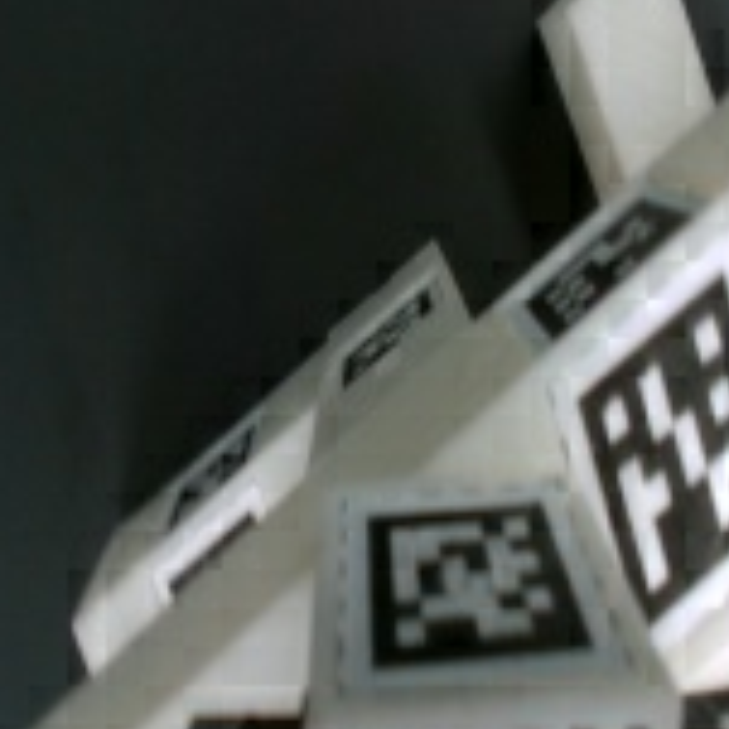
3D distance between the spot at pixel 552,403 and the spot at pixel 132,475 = 123 millimeters.
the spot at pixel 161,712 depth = 113 millimeters.
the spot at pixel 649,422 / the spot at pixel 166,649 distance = 76 millimeters.
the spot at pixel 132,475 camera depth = 197 millimeters.
